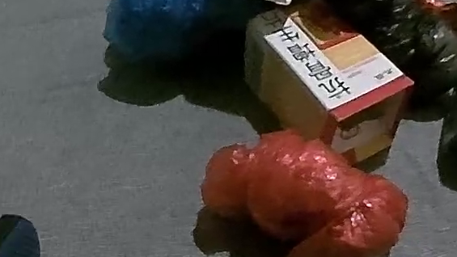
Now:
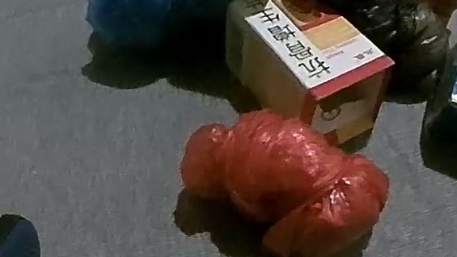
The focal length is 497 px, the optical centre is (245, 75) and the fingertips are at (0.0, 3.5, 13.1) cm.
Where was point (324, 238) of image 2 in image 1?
out of view
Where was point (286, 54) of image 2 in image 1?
[306, 74]
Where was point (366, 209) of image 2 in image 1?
[387, 230]
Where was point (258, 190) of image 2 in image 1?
[281, 211]
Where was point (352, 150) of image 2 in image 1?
[371, 169]
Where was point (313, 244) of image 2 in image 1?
out of view
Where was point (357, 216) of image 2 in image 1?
[379, 237]
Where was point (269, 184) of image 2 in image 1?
[292, 206]
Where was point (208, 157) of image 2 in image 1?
[230, 178]
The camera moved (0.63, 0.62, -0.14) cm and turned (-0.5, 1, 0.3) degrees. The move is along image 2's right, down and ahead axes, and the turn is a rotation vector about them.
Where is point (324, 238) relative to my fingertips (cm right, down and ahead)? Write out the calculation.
In image 1: out of view, so can't triangulate
Depth by eye ≈ 18.5 cm
Right of the camera ≈ 3.1 cm
Down from the camera ≈ 6.4 cm
From the fingertips = (right, down, depth) - fingertips = (3.1, 6.4, 18.5) - (0.0, 3.5, 13.1) = (3.1, 2.9, 5.4) cm
Is that point where the fingertips would close? no
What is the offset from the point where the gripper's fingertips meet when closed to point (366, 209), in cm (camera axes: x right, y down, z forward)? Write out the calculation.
In image 1: (387, 230)
Lens distortion: too large to triangulate
Depth by eye ≈ 18.9 cm
Right of the camera ≈ 4.9 cm
Down from the camera ≈ 5.3 cm
From the fingertips = (right, down, depth) - fingertips = (4.9, 5.3, 18.9) - (0.0, 3.5, 13.1) = (4.9, 1.8, 5.8) cm
Is that point where the fingertips would close? no
